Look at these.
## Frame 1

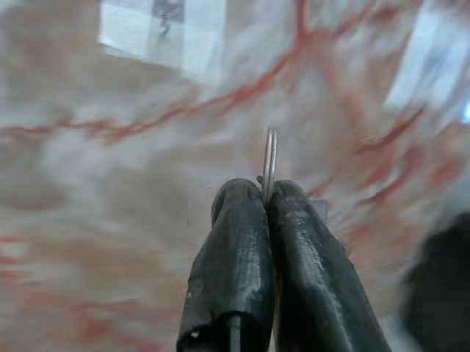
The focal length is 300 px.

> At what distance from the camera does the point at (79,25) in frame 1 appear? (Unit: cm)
20.9 cm
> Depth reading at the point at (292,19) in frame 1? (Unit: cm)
26.0 cm
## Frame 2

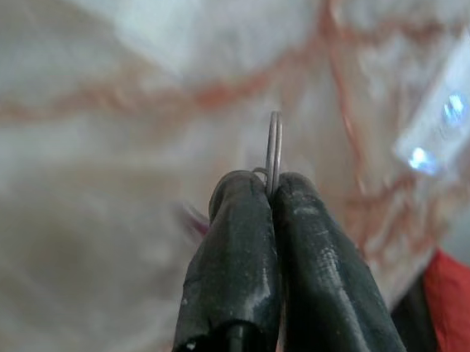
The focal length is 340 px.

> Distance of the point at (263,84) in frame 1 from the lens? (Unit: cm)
27.7 cm
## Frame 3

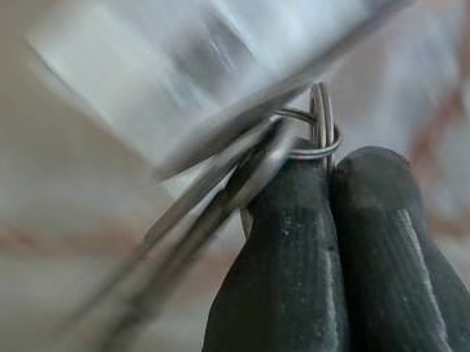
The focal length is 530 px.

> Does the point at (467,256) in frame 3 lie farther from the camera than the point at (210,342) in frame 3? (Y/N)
Y
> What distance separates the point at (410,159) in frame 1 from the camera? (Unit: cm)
40.9 cm
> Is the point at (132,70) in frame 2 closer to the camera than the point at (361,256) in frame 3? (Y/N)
N
